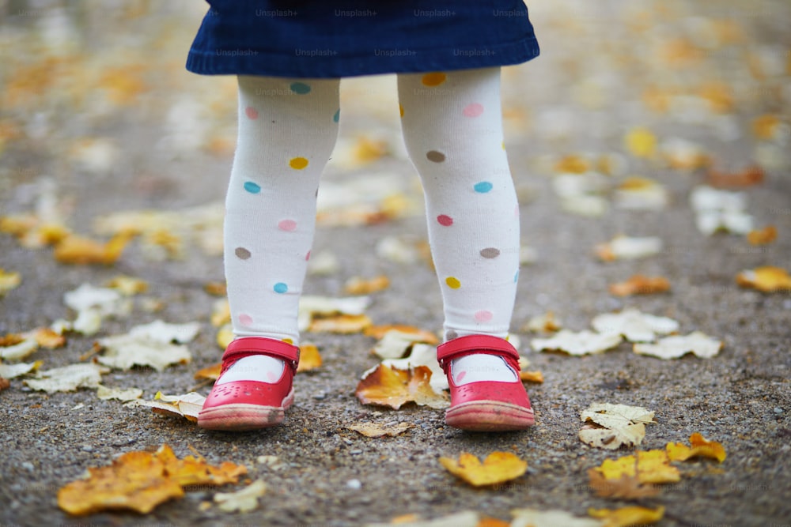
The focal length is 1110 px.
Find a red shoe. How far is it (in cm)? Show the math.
Pixel: (251, 393)
Opposite edges: (217, 429), (289, 344)
Apparent span = √((289 − 217)² + (429 − 344)²) = 111 px
Real span ≈ 7.9 cm
Distance from the camera = focal length × real span / apparent span = 1110 × 7.9 / 111 = 79.0 cm
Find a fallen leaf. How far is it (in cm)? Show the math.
Pixel: (121, 487)
Opposite edges: (58, 499), (178, 483)
Apparent span = √((178 − 58)² + (499 − 483)²) = 121 px
Real span ≈ 7.7 cm
Distance from the camera = focal length × real span / apparent span = 1110 × 7.7 / 121 = 70.6 cm
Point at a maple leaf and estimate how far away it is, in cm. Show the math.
Pixel: (681, 346)
Opposite edges: (632, 348), (721, 344)
Apparent span = √((721 − 632)² + (348 − 344)²) = 89 px
Real span ≈ 7.7 cm
Distance from the camera = focal length × real span / apparent span = 1110 × 7.7 / 89 = 96.0 cm
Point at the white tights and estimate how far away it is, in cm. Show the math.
Pixel: (444, 175)
Opposite edges: (226, 203), (513, 193)
Apparent span = √((513 − 226)² + (203 − 193)²) = 287 px
Real span ≈ 20.5 cm
Distance from the camera = focal length × real span / apparent span = 1110 × 20.5 / 287 = 79.3 cm
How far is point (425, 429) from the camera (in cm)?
80.7
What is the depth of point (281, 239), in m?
0.797
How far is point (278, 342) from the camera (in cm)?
80.9
